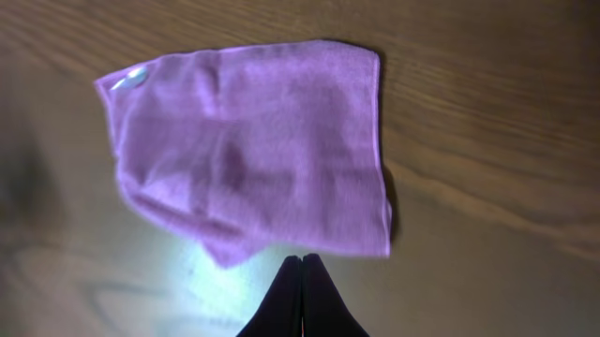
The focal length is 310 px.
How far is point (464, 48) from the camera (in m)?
0.251
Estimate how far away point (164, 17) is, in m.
0.297
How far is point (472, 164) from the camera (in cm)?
25.4
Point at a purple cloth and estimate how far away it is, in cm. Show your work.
Location: (245, 137)
Edge pixels: (116, 167), (377, 146)
Apparent size = sqrt((377 - 116)^2 + (167 - 146)^2) = 262 px
Real size: about 25.4 cm
Depth = focal length * real size / apparent size = 310 * 25.4 / 262 = 30.1 cm
